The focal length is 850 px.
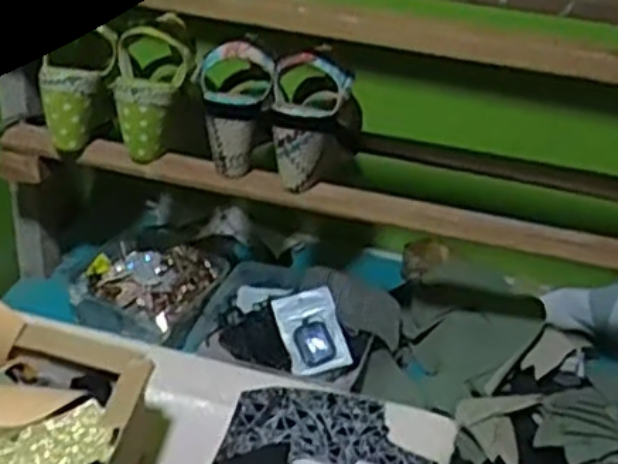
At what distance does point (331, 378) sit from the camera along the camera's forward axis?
0.941 meters

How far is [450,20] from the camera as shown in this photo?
0.735m

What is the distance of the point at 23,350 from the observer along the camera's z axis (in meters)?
0.690

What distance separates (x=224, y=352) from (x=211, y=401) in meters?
0.177

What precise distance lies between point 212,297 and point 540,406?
1.327 feet

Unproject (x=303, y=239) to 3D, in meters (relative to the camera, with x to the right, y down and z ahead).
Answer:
(-0.008, 0.011, 1.227)

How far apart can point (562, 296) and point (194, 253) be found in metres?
0.496

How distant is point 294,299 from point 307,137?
22.0cm

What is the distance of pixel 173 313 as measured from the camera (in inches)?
38.75

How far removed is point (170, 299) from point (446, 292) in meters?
0.334

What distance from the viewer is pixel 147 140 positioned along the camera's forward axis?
870mm

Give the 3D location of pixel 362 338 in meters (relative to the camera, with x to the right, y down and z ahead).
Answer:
(0.061, 0.120, 0.956)

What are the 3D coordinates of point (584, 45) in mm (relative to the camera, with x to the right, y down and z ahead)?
(236, -159, 725)

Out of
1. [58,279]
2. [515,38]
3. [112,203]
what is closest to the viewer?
[515,38]

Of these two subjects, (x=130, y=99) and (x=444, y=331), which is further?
(x=444, y=331)

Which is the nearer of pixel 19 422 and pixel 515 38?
pixel 19 422

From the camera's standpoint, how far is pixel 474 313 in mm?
1027

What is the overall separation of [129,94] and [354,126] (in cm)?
23.8

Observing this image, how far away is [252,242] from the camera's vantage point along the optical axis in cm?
122.6

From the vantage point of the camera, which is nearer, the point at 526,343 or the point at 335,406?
the point at 335,406

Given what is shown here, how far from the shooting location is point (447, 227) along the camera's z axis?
0.840 meters

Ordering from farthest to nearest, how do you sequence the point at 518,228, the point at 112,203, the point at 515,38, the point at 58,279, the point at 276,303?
the point at 112,203 > the point at 58,279 > the point at 276,303 > the point at 518,228 > the point at 515,38

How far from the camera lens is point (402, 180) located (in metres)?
1.175
